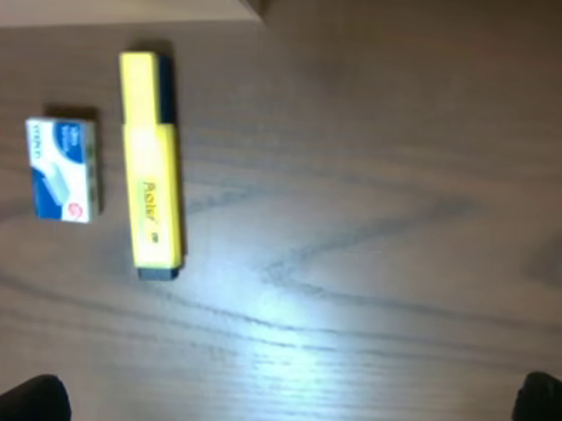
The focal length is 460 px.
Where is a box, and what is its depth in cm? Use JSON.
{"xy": [60, 137], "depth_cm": 22.9}
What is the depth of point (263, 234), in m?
0.252
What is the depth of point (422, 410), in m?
0.277
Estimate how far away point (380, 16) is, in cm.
21.5
